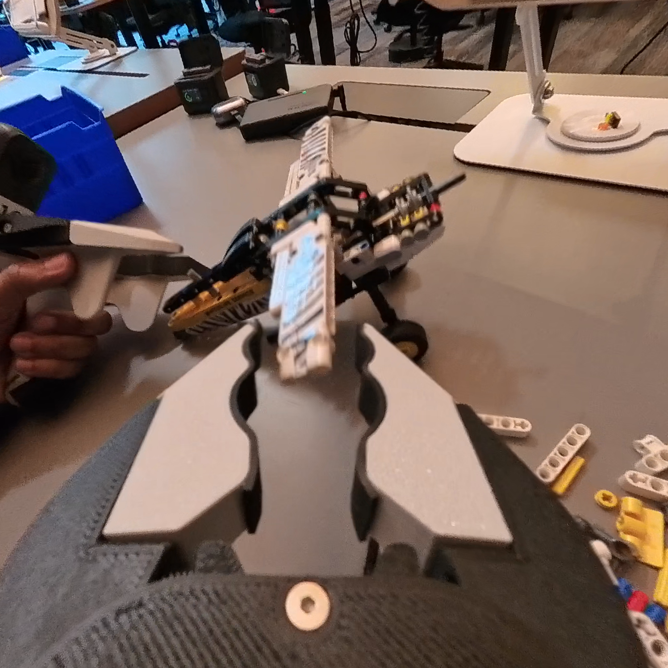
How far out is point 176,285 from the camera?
0.33 metres

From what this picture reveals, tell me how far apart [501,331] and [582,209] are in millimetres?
153

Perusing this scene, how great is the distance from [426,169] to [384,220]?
0.789 ft

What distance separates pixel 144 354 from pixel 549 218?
0.35 m

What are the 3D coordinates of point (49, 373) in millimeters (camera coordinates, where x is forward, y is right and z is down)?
(241, -203, 29)

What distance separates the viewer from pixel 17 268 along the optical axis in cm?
21.2

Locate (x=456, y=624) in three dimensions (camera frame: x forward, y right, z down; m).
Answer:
(0.047, 0.016, 0.039)

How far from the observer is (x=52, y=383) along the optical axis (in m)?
0.26

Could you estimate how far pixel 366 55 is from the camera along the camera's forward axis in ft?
9.95

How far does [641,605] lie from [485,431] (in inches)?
5.18

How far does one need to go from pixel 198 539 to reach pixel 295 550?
136 mm

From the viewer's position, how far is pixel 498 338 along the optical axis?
0.24 meters

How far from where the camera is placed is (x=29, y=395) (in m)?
0.25

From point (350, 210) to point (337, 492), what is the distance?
151 millimetres

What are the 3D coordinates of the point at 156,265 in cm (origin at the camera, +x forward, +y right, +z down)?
(27.1, -13.7, -5.1)

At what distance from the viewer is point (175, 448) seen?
7.5 centimetres

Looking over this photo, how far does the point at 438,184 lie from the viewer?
0.38 metres

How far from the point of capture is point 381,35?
10.831 feet
